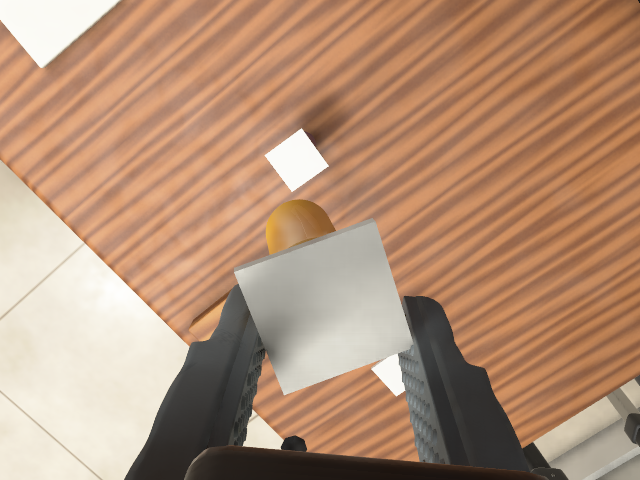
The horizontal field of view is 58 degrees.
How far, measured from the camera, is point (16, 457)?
1518 mm

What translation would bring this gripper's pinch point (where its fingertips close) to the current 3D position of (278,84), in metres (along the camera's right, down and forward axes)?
(-0.039, -0.153, 0.318)

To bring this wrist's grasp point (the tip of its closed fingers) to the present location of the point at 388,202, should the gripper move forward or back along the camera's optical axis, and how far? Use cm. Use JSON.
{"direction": "forward", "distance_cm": 34.8}

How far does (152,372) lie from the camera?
1427mm

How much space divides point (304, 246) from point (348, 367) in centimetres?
3.3

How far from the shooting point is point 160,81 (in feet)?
1.60

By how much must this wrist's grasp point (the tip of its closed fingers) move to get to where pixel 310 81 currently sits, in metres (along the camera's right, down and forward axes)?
(-0.012, -0.155, 0.317)

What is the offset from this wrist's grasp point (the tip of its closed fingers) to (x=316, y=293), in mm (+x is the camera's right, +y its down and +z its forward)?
(-5, -9, -33)

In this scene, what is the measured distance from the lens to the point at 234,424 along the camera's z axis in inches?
4.09

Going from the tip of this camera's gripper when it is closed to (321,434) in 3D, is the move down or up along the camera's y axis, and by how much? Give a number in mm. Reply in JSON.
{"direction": "down", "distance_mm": 179}

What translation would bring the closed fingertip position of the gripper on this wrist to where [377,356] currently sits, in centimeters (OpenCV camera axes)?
(1.0, 0.7, -2.7)

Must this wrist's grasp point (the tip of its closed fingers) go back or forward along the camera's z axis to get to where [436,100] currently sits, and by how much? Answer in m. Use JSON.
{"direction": "forward", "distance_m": 0.319}

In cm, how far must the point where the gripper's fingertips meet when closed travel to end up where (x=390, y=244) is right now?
36.6

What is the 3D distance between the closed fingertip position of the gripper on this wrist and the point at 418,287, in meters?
0.38

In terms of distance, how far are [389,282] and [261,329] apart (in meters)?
0.03

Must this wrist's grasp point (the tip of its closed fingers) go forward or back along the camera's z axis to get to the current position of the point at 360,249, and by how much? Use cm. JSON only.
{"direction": "back", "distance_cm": 3.5}

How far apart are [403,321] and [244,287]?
39 millimetres

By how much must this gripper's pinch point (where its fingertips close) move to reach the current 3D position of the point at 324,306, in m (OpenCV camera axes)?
(-0.003, -0.006, -0.032)

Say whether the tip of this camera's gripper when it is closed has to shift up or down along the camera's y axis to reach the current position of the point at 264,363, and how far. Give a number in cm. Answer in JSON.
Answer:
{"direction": "down", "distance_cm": 10.0}

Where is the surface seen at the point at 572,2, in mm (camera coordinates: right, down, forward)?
(202, -190, 460)
